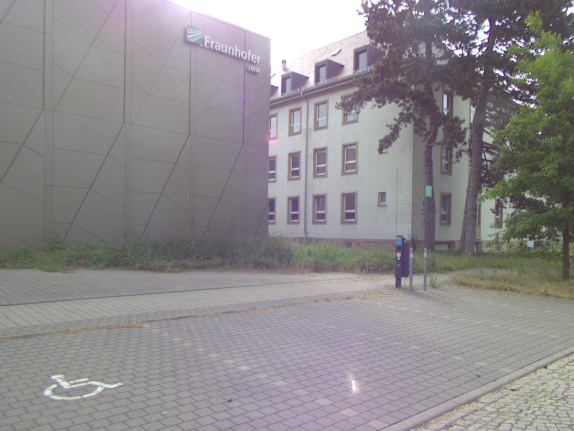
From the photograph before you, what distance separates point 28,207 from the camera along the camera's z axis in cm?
1551

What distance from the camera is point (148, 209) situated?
722 inches

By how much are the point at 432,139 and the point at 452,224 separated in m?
9.47

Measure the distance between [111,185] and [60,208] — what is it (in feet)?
6.36

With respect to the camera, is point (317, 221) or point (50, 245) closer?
point (50, 245)

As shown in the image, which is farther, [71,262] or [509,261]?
[509,261]

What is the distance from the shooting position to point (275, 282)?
12615 mm

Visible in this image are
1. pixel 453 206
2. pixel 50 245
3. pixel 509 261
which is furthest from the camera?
pixel 453 206

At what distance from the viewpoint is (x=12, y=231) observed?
15234 mm

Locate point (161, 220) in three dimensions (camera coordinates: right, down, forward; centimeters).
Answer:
(-491, 17, 1863)

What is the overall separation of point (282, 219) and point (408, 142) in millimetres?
12983

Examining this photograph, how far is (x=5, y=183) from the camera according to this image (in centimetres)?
1514

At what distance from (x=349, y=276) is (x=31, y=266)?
30.8 feet

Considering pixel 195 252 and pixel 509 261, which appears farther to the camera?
pixel 509 261

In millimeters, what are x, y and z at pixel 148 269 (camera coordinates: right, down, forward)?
(-4171, 1556, 14365)

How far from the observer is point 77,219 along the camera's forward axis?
16.6 m

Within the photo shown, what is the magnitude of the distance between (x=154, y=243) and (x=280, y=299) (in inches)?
317

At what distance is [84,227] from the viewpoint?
16.7 m

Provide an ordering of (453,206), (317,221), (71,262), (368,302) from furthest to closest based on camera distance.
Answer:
(317,221)
(453,206)
(71,262)
(368,302)

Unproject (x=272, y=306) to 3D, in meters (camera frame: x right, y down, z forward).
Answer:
(-0.28, 1.72, 9.24)

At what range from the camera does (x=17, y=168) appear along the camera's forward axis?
1533 centimetres

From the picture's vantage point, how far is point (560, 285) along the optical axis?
12704 millimetres

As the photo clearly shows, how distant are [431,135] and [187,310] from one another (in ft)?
68.8
